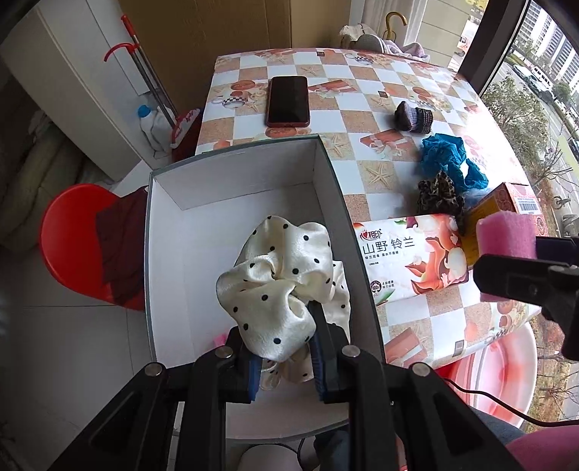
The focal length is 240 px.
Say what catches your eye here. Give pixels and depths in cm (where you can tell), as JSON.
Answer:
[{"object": "red handle", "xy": [132, 47]}, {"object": "white polka-dot scrunchie", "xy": [280, 289], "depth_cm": 8.5}, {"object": "open white box", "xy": [169, 255], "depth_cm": 26.1}, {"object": "red stool", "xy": [74, 236]}]

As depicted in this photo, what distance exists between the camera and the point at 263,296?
0.085 metres

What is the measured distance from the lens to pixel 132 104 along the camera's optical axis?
2.692ft

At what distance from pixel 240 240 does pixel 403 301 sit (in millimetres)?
235

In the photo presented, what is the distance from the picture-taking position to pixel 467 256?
10.00 inches

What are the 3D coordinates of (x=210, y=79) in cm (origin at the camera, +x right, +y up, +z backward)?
(-30.0, 60.9, -72.9)

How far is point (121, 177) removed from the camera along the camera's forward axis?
102.0 centimetres

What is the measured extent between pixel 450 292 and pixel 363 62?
571 mm

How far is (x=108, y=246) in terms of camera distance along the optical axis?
54.9 centimetres

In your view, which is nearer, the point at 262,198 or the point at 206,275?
the point at 206,275

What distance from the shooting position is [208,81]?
2.404 feet

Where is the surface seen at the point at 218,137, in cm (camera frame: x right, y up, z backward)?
(-12.4, 17.4, -37.8)

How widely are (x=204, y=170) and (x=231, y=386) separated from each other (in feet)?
0.830

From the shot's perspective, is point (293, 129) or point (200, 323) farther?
point (293, 129)

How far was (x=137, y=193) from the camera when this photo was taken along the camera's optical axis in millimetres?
617

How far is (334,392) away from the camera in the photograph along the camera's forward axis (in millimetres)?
63

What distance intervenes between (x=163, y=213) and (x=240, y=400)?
0.829 feet

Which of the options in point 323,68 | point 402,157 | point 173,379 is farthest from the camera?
point 323,68
